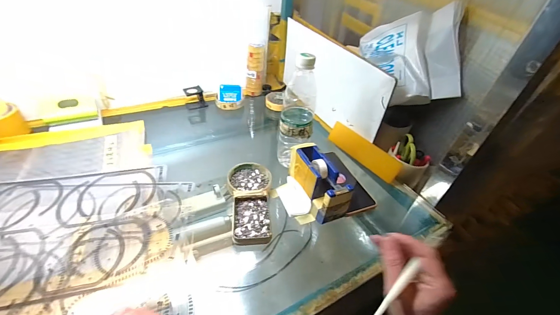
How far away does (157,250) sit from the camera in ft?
1.18

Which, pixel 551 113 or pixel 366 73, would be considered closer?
pixel 551 113

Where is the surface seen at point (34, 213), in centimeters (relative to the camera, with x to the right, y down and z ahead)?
(-38.5, 8.8, 39.9)

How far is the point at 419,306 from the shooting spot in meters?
0.28

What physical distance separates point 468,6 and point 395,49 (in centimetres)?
13.3

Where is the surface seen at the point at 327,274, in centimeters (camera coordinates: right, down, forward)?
(10.9, 27.1, 58.8)

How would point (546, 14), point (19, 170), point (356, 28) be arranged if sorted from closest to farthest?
point (546, 14)
point (19, 170)
point (356, 28)

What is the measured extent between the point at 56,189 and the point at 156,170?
0.527ft

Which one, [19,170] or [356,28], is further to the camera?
[356,28]

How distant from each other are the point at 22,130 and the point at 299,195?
1.994 feet

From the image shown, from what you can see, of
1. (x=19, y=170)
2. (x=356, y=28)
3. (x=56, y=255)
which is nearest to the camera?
(x=56, y=255)

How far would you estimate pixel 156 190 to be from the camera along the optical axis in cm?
45.0

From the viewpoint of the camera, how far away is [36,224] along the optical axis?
1.259 ft

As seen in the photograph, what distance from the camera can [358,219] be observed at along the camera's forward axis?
26.37 inches

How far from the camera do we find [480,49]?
447 millimetres

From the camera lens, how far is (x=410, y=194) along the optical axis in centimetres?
53.1

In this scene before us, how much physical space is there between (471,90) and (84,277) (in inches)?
26.75

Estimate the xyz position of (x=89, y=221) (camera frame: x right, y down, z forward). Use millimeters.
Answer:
(-295, 99, 394)

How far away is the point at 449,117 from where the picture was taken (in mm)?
525

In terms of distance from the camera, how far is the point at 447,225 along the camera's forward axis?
46.9cm

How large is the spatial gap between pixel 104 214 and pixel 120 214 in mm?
25

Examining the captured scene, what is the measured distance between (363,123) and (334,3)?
0.50 meters

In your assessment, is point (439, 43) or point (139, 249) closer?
point (139, 249)
